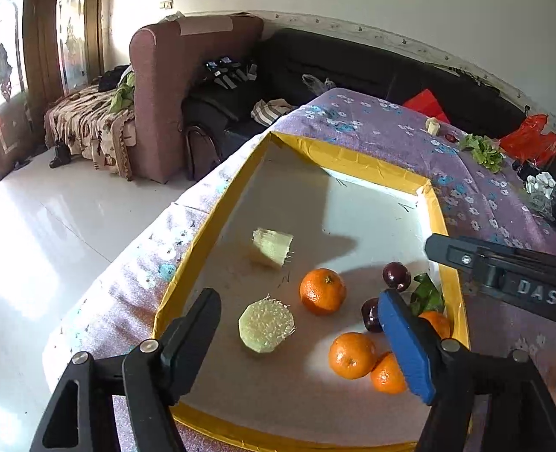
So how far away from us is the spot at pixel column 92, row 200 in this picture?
I'd say 133.0 cm.
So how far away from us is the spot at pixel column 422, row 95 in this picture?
I'd say 99.1 cm.
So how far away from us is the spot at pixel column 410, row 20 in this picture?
I'd say 111.8 cm.
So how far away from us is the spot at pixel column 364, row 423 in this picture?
I'd say 14.6 cm.
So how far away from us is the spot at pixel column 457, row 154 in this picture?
I'd say 49.0 cm.
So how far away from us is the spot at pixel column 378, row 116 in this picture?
I'd say 56.2 cm.
